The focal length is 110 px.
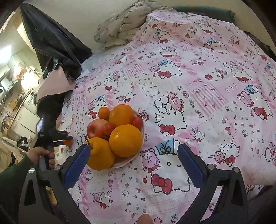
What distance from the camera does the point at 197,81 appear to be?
0.955 ft

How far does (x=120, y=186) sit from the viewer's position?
227 millimetres

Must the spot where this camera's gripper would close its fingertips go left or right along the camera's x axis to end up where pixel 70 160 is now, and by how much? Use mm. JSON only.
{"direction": "left", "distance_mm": 58}

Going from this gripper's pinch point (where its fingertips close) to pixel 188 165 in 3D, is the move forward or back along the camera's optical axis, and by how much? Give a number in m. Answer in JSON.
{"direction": "back", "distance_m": 0.048}

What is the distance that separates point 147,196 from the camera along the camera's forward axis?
188 millimetres

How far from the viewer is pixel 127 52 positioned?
26.84 inches

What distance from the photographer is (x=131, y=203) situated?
0.610 ft

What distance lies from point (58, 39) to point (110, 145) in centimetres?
99.9

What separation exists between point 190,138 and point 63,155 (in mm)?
486

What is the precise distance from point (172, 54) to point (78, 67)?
27.64 inches

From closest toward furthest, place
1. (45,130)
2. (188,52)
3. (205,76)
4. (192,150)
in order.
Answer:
1. (192,150)
2. (45,130)
3. (205,76)
4. (188,52)

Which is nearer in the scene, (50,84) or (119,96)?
(119,96)

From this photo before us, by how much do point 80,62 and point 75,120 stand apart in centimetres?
110.9

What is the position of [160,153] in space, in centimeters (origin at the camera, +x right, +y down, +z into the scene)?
(6.5, 9.7, 24.5)

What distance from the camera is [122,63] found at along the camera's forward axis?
1.894ft

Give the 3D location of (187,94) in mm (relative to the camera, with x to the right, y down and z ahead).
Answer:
(160, -61, 287)

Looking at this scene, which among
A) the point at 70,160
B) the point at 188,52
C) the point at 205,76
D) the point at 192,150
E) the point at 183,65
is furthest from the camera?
the point at 188,52

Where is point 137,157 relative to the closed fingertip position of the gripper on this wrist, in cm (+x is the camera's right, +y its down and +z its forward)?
(0.9, 7.6, 13.2)

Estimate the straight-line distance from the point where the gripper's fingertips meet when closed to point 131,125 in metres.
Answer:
0.119

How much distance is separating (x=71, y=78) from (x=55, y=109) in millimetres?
293

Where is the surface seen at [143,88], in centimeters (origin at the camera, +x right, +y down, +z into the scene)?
(3.8, -9.6, 38.9)

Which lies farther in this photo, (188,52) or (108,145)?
(188,52)

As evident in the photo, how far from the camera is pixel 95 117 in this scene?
1.361 feet

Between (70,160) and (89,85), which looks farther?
(89,85)

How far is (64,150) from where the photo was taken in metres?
0.384

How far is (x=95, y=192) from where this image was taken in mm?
235

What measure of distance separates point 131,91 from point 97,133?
0.219 meters
